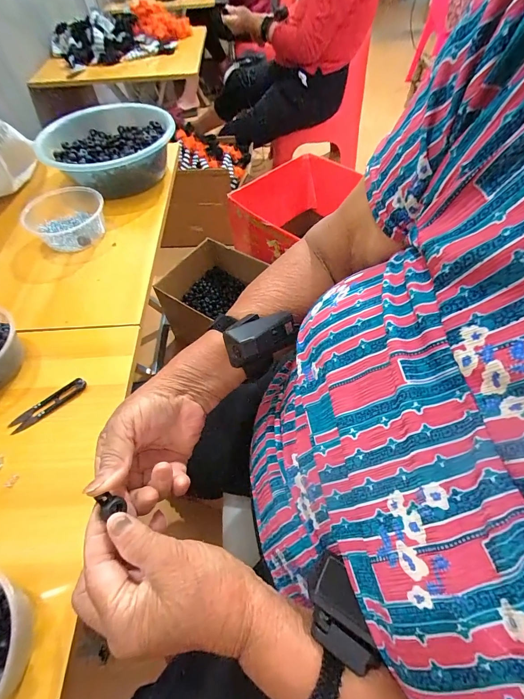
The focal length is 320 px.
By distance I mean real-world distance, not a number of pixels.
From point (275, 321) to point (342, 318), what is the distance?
0.07 m

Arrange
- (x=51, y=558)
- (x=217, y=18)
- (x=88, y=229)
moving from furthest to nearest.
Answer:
(x=217, y=18)
(x=88, y=229)
(x=51, y=558)

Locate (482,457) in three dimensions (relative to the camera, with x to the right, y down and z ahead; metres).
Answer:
(0.095, 0.047, 0.134)

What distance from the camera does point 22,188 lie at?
699 mm

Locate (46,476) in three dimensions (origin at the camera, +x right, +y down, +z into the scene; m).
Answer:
(-0.254, 0.151, 0.366)

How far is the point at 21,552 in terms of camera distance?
32.4 centimetres

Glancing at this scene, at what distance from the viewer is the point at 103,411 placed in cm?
41.0

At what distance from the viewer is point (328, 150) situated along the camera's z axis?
1.77 meters

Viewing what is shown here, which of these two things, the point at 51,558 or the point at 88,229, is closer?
the point at 51,558

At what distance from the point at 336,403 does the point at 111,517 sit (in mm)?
174

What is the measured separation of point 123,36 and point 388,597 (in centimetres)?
170.4

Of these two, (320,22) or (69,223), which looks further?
(320,22)

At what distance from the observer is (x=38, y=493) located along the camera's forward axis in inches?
14.01

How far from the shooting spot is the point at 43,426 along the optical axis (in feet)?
1.31

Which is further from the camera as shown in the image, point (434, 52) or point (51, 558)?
point (434, 52)

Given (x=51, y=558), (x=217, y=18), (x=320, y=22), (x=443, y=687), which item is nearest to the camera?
(x=443, y=687)

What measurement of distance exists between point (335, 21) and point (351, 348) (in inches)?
56.07

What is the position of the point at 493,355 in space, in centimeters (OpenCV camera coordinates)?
(10.1, 0.3, 13.7)

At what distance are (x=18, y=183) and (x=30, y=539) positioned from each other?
72.4 centimetres

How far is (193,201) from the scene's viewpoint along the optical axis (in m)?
1.21

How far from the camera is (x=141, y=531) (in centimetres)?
21.4

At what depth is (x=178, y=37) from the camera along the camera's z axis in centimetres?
130.7

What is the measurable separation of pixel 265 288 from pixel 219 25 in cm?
243.6
